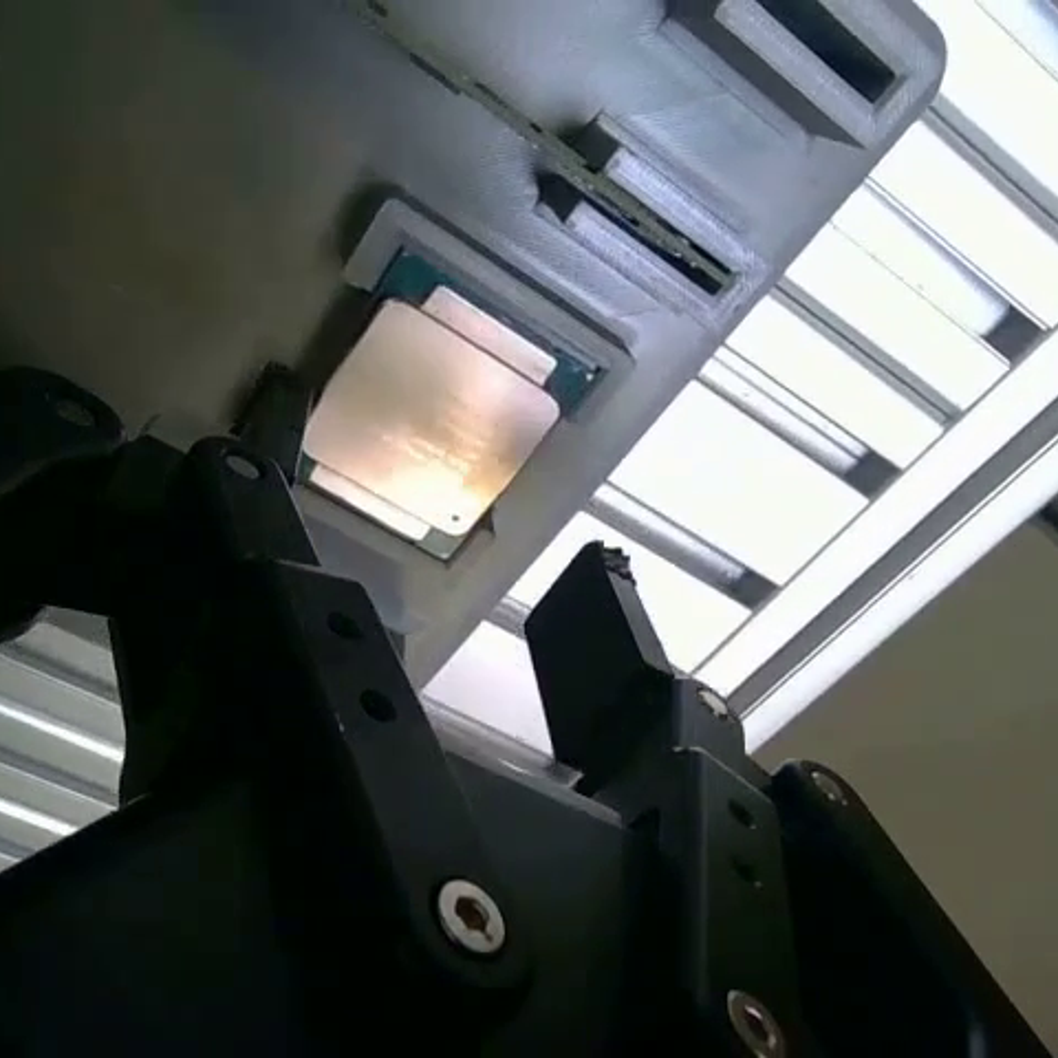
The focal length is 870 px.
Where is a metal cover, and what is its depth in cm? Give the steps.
Location: (426, 419)
Edge pixels: (341, 367), (509, 477)
Apparent size = sqrt((509 - 341)**2 + (477 - 367)**2) = 201 px
Actual size ~ 4.1 cm
Distance from the camera = focal length * actual size / apparent size = 870 * 4.1 / 201 = 17.7 cm
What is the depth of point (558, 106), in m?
0.155
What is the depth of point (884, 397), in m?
0.195
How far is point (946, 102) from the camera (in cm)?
16.2
